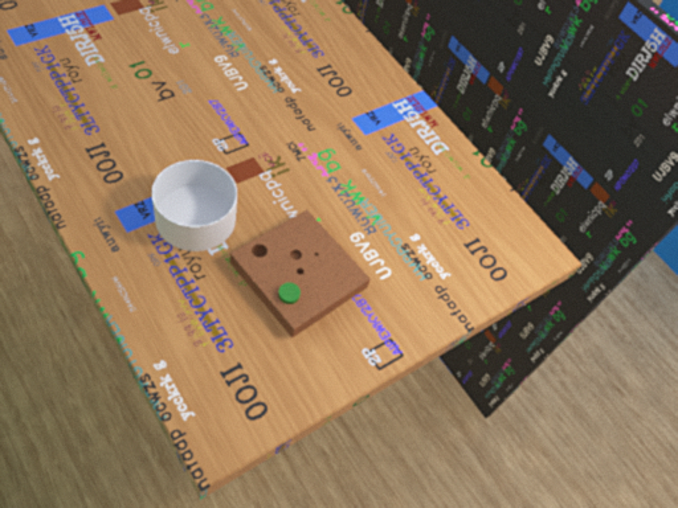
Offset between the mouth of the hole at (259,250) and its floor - 1.3 cm
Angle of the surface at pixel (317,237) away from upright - 90 deg
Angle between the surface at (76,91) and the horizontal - 0 deg
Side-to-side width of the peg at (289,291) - 2.3 cm
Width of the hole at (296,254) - 1.3 cm
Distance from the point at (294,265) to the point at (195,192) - 15.3 cm
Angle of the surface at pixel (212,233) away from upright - 1 deg
